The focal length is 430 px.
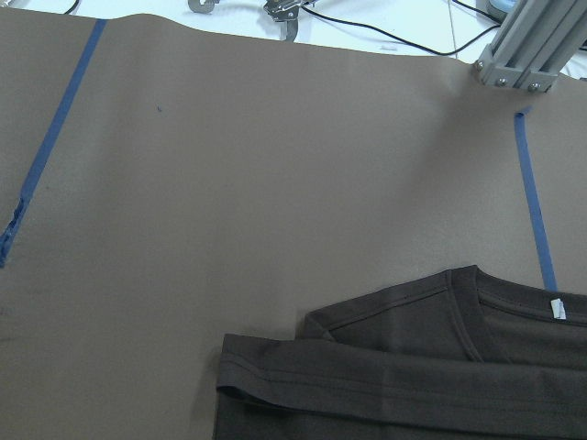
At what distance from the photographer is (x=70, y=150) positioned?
0.339m

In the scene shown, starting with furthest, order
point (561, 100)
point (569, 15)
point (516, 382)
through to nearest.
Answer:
1. point (561, 100)
2. point (569, 15)
3. point (516, 382)

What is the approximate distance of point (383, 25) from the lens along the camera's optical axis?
0.605 meters

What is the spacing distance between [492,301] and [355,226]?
0.113 metres

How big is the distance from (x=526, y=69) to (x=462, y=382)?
0.285m

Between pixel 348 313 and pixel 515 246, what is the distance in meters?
0.148

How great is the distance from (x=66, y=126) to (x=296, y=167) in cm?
19.1

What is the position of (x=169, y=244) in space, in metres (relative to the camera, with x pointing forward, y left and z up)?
(0.310, 0.090, -0.016)

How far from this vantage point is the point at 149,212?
1.049 ft

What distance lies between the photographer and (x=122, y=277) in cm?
29.5

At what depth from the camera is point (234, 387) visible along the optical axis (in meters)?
0.267

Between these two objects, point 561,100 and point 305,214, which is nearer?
point 305,214

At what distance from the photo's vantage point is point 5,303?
0.920 ft

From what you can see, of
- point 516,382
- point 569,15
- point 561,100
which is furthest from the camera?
point 561,100

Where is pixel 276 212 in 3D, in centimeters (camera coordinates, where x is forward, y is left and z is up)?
(32.9, 1.3, 0.8)

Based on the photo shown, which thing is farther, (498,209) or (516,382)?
(498,209)

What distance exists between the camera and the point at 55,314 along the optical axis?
28.0 cm

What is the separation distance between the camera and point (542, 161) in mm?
374

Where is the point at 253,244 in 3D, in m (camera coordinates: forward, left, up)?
(0.315, 0.030, -0.016)

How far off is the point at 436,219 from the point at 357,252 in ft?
0.237

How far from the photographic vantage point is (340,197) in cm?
34.0

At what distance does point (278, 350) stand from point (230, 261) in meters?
0.072

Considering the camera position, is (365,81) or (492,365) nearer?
(492,365)
